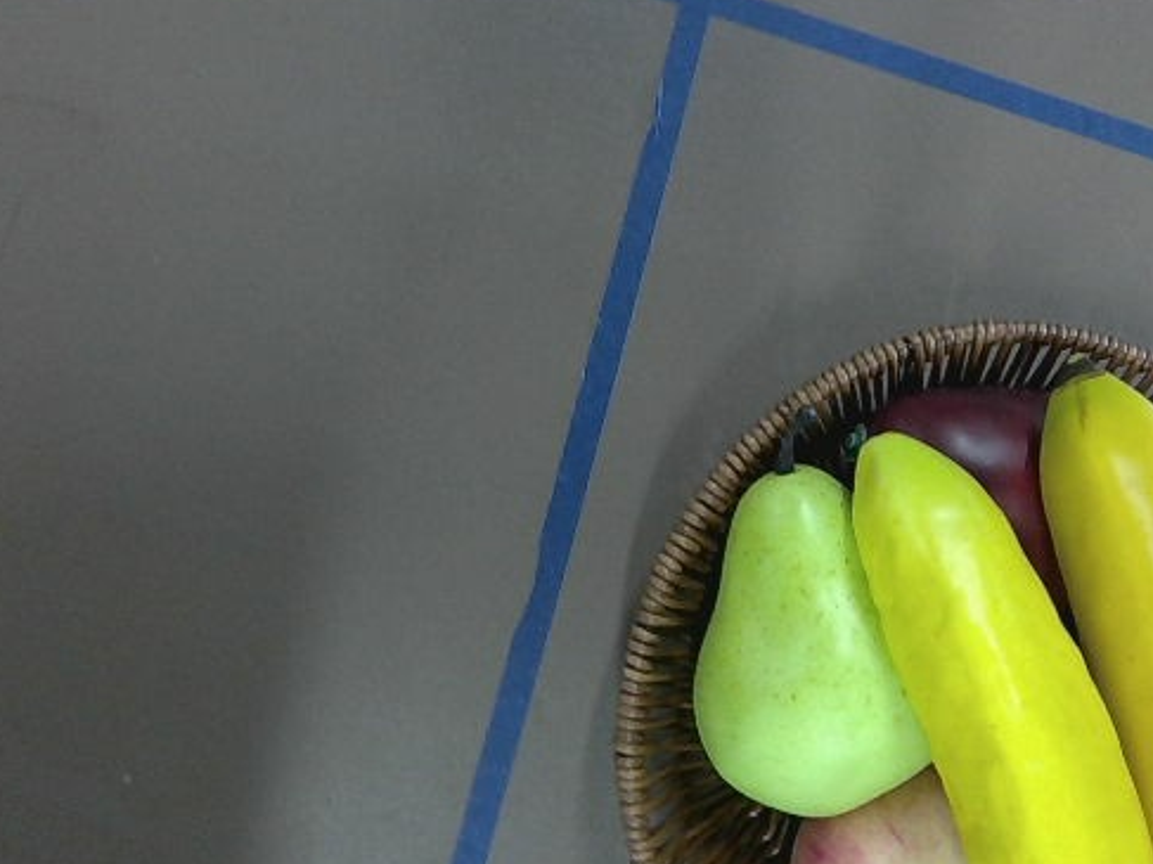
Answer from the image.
Going from the green pear at (801, 645) to the dark red fruit at (976, 443), what are the camera-frame left/right, up/down and forward/back distances?
(1) right by 5.0 cm, down by 5.0 cm, forward by 2.1 cm
(2) left by 5.0 cm, down by 5.0 cm, forward by 2.1 cm
(3) right by 5.0 cm, up by 5.0 cm, forward by 2.1 cm
(4) left by 5.0 cm, up by 5.0 cm, forward by 2.1 cm
=> 3
Given a maximum jaw aperture of 7 cm, is the green pear narrow enough to be grasped between the jaws?
(1) No
(2) Yes
=> 2
